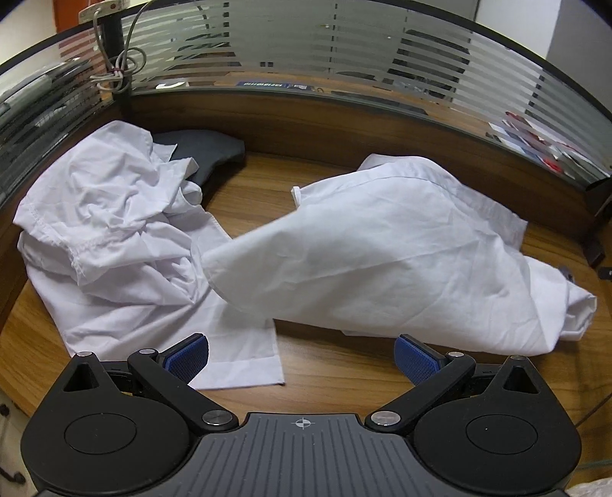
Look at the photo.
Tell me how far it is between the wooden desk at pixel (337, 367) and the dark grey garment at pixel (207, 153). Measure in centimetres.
38.0 centimetres
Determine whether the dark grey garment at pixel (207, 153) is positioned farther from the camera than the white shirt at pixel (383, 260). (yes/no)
yes
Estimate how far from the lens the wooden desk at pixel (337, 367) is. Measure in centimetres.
28.6 centimetres
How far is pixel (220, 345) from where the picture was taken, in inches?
11.5 inches
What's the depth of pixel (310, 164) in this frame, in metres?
0.516 metres
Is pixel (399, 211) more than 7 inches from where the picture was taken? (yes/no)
yes
